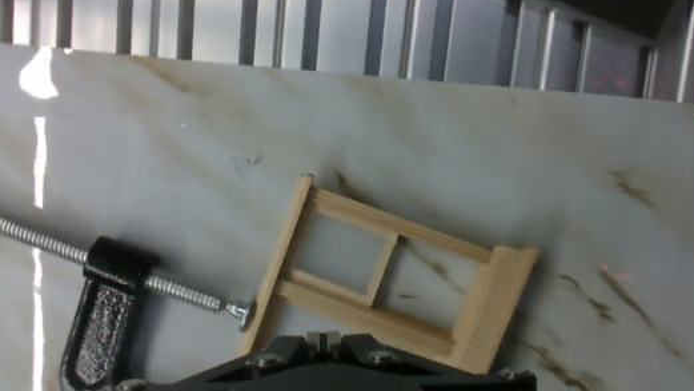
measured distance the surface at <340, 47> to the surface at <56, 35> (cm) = 19
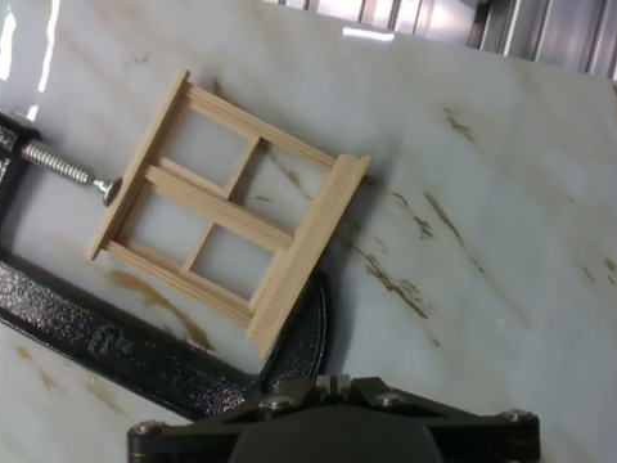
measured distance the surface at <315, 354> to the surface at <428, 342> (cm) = 8
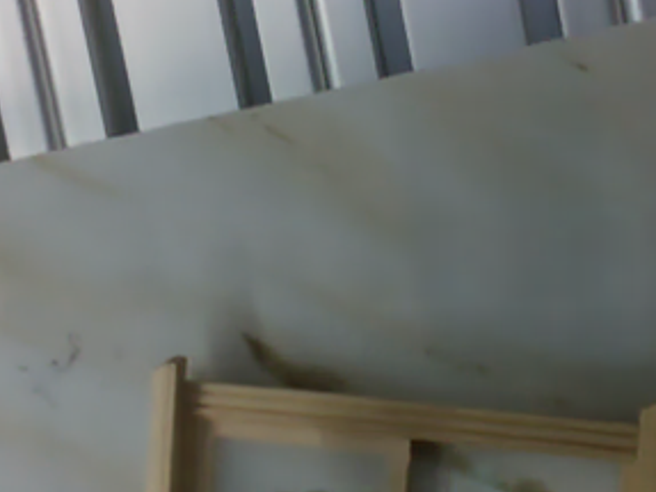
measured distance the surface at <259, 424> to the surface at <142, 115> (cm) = 9
